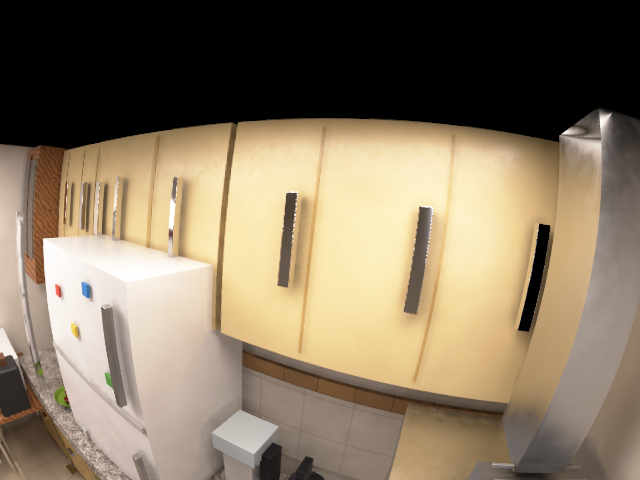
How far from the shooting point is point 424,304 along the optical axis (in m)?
0.831

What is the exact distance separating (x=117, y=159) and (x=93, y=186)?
0.333 meters

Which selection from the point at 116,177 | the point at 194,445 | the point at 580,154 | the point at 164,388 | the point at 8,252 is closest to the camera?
the point at 580,154

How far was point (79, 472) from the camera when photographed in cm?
135.9

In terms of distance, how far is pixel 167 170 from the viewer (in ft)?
3.887

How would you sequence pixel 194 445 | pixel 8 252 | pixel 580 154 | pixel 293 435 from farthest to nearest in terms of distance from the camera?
1. pixel 8 252
2. pixel 293 435
3. pixel 194 445
4. pixel 580 154

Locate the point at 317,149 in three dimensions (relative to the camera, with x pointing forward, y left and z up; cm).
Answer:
(92.4, 0.8, 28.8)

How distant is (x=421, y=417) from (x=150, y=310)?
0.914 meters

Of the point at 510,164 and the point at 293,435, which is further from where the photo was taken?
the point at 293,435

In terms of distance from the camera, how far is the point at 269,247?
100.8 cm

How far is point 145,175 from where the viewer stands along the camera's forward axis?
4.096 feet

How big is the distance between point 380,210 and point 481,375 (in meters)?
0.607

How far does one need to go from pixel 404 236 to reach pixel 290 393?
100.9 cm

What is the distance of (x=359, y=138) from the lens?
873 mm

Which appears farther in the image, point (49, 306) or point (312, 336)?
point (49, 306)

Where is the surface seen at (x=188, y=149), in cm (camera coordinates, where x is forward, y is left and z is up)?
(113.1, 54.8, 37.7)

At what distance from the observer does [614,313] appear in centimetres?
32.1

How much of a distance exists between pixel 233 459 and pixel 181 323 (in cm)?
71.3

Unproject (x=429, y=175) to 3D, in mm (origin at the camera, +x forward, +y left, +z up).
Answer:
(805, -313, 184)

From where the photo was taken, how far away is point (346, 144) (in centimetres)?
88.9

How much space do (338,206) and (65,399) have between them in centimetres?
213.3

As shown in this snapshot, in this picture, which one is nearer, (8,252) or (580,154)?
(580,154)

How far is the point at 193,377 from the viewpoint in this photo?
1044 mm
